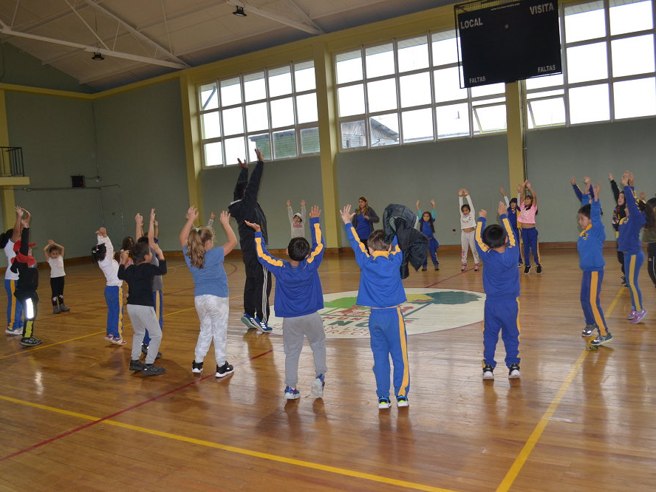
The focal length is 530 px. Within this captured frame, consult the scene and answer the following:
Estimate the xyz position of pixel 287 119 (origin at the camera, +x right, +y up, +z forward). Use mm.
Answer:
(-1417, 4377, 18198)

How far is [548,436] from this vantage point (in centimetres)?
339

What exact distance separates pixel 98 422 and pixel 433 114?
44.6 ft

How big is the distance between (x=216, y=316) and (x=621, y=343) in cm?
407

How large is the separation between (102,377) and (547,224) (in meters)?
12.3

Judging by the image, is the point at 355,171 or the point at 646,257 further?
the point at 355,171

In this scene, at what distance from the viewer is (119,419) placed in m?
4.34

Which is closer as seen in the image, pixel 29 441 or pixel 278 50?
pixel 29 441

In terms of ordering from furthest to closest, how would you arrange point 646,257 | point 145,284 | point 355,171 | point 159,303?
point 355,171
point 646,257
point 159,303
point 145,284

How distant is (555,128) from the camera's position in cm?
1411

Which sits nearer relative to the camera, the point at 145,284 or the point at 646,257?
the point at 145,284

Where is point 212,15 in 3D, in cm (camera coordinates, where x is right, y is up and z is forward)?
(-363, 722, 1656)

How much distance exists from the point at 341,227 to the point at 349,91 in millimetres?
4445

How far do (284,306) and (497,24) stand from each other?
11.1 m

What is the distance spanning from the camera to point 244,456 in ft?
11.4

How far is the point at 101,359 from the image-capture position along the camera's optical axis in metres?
6.34

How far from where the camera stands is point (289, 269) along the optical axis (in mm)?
4280

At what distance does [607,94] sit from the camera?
1355 centimetres

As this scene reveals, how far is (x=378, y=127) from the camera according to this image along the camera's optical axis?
1668 centimetres

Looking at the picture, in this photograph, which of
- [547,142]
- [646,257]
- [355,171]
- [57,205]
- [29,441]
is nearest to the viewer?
[29,441]

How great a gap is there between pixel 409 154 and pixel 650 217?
990cm

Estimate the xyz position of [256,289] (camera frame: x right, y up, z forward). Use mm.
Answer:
(-965, -595, 7136)

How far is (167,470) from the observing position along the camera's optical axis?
3.38 m
